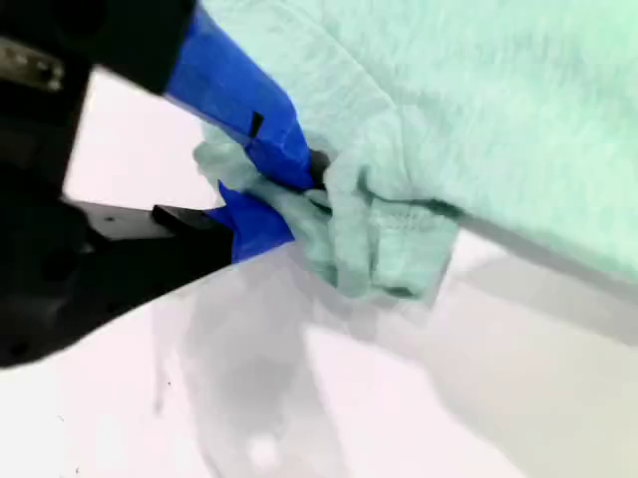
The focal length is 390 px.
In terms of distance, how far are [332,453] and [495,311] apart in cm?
5.8

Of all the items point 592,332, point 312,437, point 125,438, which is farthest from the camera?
point 125,438

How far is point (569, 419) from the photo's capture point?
2.87 inches

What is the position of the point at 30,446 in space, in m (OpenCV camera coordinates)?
(-0.134, 0.093, 0.179)

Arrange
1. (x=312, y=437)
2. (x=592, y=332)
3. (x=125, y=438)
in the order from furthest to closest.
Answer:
(x=125, y=438) > (x=312, y=437) > (x=592, y=332)

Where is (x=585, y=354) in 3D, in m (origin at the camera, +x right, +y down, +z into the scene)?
(0.048, 0.020, 0.071)

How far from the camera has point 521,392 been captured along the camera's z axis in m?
0.08

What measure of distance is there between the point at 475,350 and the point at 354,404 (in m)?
0.04

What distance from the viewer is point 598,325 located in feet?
0.23

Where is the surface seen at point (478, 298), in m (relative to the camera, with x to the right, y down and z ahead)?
(0.033, 0.011, 0.082)

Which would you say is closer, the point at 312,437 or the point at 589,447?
the point at 589,447

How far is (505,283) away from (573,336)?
0.049 feet

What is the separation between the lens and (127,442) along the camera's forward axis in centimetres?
14.7

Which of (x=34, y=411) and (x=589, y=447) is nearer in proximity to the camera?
(x=589, y=447)

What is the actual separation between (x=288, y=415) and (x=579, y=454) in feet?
0.23

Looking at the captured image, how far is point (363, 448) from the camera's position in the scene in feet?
0.32

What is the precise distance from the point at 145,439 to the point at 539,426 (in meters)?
0.13

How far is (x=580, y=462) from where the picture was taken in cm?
7.2

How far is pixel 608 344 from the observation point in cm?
6.9

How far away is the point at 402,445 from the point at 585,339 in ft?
0.15

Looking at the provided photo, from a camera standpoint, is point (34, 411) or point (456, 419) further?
point (34, 411)

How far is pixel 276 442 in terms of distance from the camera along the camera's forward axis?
11.4 centimetres

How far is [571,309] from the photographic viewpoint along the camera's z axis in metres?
0.07
